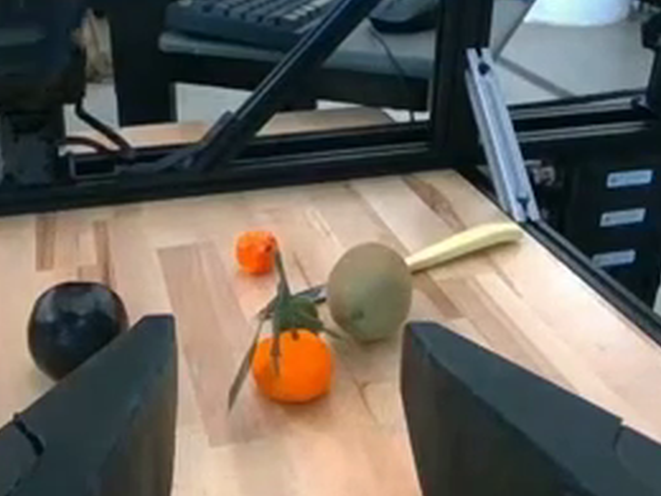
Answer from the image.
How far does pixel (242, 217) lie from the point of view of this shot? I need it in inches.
25.4 in
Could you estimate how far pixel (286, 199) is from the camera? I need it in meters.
0.676 m
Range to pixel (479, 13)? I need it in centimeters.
69.2 cm
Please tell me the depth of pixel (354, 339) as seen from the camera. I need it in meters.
0.507 m
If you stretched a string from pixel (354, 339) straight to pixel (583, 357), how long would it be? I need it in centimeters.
13.1 cm
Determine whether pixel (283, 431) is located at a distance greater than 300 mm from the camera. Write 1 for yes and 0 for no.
1
